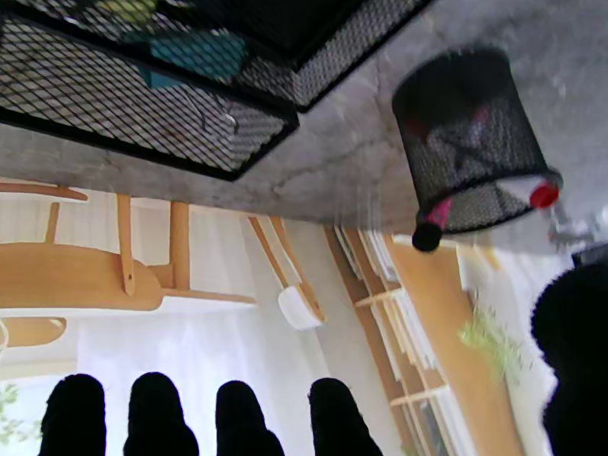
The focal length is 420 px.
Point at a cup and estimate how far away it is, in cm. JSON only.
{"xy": [468, 154], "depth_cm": 26.4}
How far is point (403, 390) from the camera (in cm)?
44.2
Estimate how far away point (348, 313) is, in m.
0.46
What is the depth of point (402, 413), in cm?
42.2
